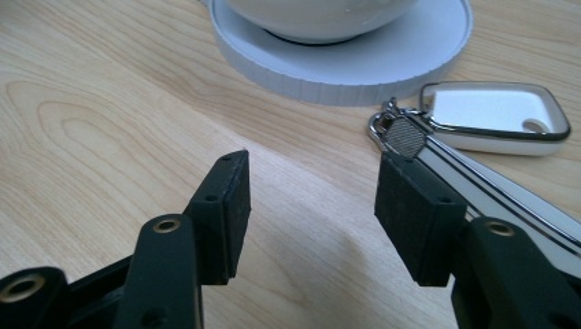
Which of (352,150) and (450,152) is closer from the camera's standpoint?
(450,152)

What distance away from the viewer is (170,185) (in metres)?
0.136

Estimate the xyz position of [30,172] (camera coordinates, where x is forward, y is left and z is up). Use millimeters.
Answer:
(139, 122, -4)

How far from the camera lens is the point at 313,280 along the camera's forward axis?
115mm

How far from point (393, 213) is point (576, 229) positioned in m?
0.063

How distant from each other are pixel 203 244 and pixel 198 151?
0.266 feet

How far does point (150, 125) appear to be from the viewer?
0.154 meters

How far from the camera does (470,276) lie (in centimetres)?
6.5

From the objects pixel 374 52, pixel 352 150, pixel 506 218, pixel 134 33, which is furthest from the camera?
pixel 134 33

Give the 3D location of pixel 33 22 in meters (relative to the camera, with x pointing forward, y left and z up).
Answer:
(0.202, 0.175, 0.097)

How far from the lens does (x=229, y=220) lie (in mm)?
73

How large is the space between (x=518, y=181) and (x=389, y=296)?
3.37 inches

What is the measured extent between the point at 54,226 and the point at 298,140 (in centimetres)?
11.3

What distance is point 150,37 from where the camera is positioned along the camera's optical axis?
0.637ft

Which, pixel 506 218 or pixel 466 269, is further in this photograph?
pixel 506 218

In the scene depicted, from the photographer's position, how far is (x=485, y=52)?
0.619 feet

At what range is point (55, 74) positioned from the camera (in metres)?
0.175
